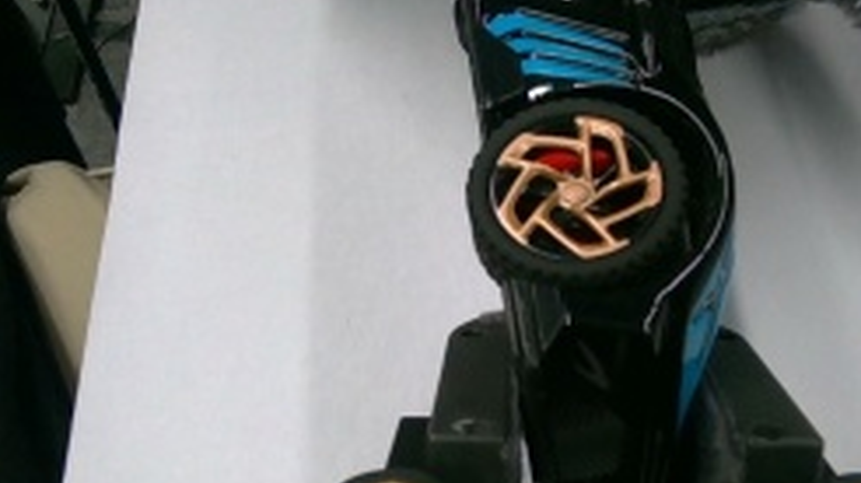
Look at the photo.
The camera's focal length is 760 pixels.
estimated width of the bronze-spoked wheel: 2.0 cm
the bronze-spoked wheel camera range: 7.3 cm
